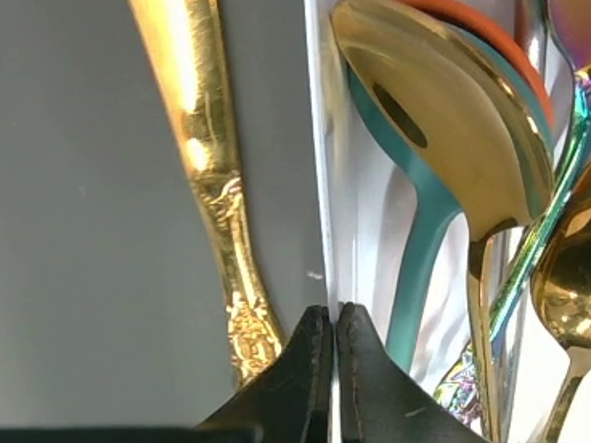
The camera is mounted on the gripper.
Point to a white tray.
(x=315, y=45)
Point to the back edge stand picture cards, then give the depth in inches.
I can't find the back edge stand picture cards in this picture.
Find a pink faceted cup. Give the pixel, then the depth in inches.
I'd need a view that shows the pink faceted cup, and this one doesn't.
